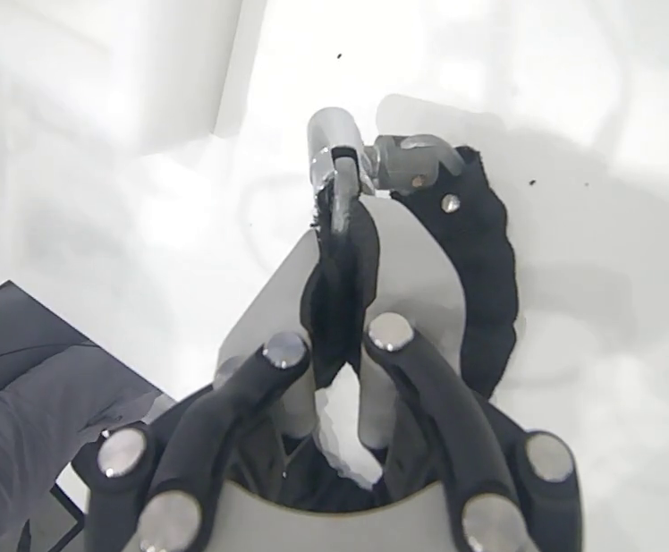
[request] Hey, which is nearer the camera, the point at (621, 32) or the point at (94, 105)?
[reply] The point at (621, 32).
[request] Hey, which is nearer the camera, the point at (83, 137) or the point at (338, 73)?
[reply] The point at (338, 73).
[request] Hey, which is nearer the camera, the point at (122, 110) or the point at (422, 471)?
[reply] The point at (422, 471).
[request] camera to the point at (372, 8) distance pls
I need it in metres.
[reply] 0.152 m.
